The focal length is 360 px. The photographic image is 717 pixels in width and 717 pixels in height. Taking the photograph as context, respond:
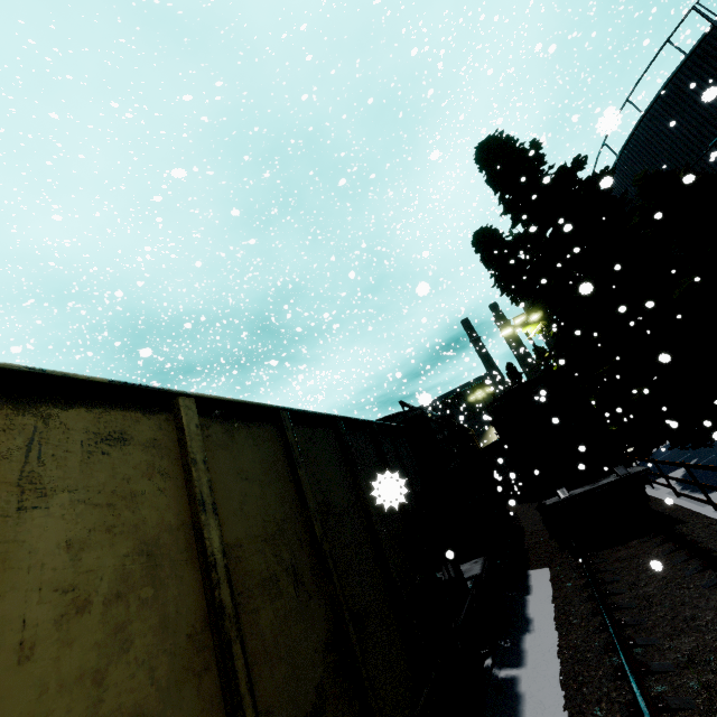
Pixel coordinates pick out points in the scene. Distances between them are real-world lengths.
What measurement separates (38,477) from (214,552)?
1004mm

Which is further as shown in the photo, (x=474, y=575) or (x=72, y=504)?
(x=474, y=575)

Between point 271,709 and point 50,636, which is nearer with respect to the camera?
point 50,636

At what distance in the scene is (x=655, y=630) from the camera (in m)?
5.54

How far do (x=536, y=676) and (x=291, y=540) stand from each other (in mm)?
5637

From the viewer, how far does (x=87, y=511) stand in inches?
69.7

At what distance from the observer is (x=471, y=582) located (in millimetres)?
6219

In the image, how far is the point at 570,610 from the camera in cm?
732

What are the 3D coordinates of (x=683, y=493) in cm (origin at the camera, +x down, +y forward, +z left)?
(433, 1149, -1043)

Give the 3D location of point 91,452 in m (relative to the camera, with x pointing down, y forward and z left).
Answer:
(0.50, 1.92, 1.43)

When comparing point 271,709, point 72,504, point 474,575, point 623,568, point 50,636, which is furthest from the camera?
point 623,568

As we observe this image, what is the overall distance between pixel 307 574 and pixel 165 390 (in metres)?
1.81

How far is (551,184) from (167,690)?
1854cm

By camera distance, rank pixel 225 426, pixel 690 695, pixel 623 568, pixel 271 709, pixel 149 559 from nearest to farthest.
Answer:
pixel 149 559 → pixel 271 709 → pixel 225 426 → pixel 690 695 → pixel 623 568

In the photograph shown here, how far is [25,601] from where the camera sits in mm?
1432

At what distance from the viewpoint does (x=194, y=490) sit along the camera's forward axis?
7.43ft

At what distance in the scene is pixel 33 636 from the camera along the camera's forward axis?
1.40 m

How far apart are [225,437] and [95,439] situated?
959 mm

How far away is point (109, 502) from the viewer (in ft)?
6.14

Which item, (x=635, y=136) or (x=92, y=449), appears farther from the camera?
(x=635, y=136)

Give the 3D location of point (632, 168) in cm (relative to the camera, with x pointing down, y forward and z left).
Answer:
(-870, 1642, -1255)

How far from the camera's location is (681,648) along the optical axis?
4.95 meters

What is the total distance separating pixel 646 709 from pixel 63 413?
6179 millimetres
